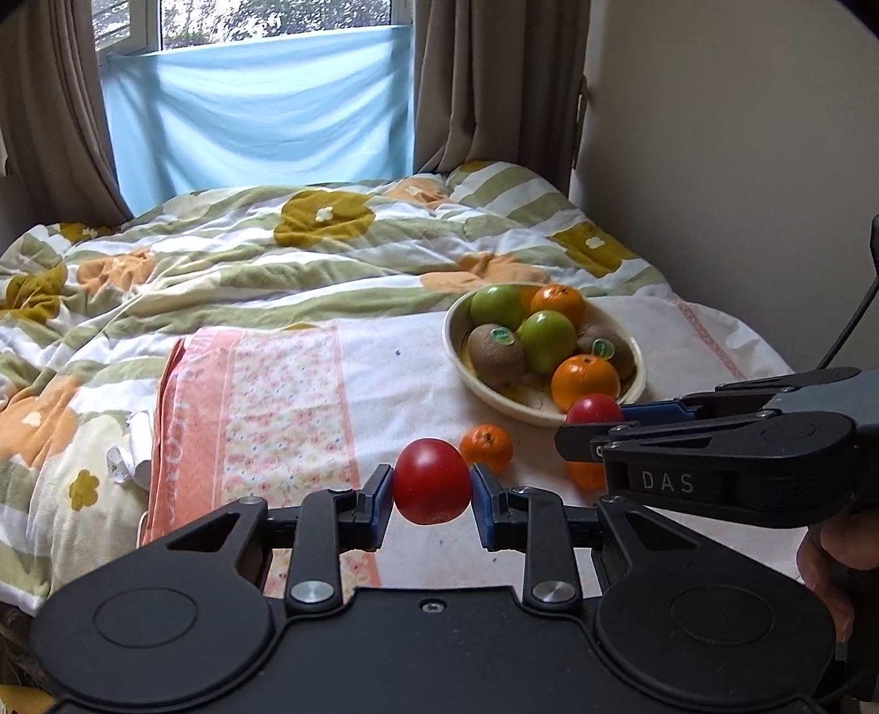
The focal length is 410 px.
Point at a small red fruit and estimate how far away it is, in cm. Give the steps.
Pixel: (432, 486)
Edge pixels: (425, 438), (436, 523)
Size in pixels = √((436 - 425)² + (523 - 438)²) = 86 px
Real size ≈ 3.1 cm
Depth = focal length × real size / size in pixels = 410 × 3.1 / 86 = 14.8 cm
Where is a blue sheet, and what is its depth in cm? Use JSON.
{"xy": [312, 107], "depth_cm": 121.0}
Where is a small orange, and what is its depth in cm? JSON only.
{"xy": [581, 375], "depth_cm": 32.1}
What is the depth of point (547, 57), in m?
1.074
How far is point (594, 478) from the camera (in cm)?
28.2
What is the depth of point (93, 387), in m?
0.589
